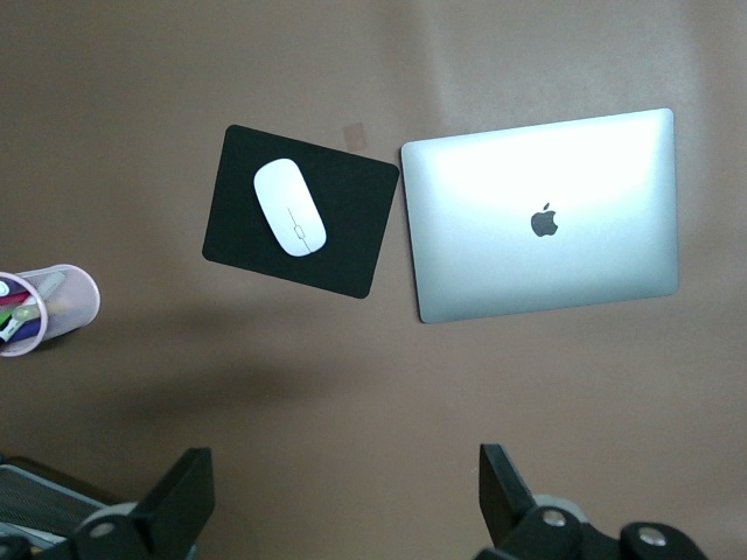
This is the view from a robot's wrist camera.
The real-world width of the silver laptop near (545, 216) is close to 207 millimetres.
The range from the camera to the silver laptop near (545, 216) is 513 millimetres.
